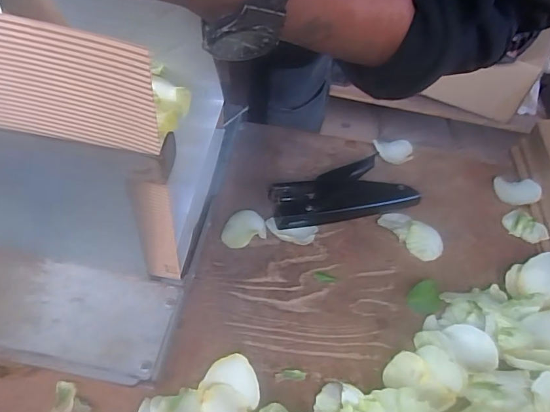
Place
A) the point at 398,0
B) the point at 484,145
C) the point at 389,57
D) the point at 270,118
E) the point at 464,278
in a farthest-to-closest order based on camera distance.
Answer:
the point at 484,145 > the point at 270,118 > the point at 464,278 > the point at 389,57 > the point at 398,0

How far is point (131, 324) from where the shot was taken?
33.7 cm

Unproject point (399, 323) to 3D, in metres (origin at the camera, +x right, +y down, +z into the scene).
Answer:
(0.111, 0.106, 0.398)

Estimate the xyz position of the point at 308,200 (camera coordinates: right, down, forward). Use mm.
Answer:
(33, -5, 445)

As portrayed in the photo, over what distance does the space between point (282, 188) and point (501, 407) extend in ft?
0.864

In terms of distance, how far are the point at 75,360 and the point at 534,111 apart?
1.341 metres

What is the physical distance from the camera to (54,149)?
0.873 ft

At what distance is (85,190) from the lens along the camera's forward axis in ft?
0.944

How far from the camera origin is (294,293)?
400 mm

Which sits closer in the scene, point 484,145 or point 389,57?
point 389,57

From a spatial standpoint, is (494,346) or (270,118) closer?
(494,346)

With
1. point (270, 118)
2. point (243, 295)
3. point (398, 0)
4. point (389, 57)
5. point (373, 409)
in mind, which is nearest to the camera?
point (398, 0)

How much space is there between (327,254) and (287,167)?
125mm

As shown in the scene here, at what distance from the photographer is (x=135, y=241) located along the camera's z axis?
318 mm

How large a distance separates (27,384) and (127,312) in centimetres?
9.2

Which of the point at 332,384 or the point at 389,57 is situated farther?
the point at 332,384

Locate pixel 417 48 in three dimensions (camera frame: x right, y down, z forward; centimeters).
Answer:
(9.0, -10.0, 28.4)

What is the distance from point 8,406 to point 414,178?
455mm

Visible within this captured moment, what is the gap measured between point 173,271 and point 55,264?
108 mm

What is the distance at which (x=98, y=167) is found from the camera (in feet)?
0.878

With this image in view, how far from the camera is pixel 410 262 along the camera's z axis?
443 mm

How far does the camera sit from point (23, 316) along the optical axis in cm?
33.2

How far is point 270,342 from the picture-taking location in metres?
0.370
